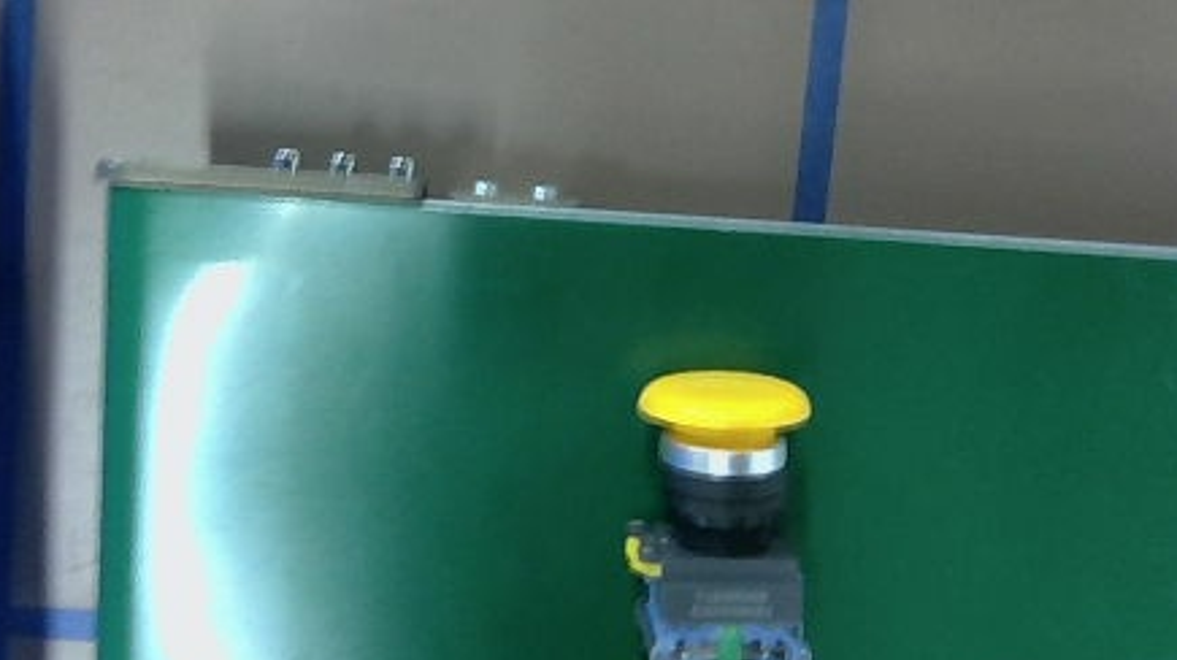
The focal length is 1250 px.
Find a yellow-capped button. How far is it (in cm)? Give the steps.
Location: (707, 407)
Endpoints: (639, 411), (810, 411)
Apparent size = 810 - 639 = 171 px
Real size ≈ 4.1 cm
Distance from the camera = focal length × real size / apparent size = 1250 × 4.1 / 171 = 30.0 cm
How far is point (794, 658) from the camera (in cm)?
29.6
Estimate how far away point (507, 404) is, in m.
0.313
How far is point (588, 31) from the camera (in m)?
0.372
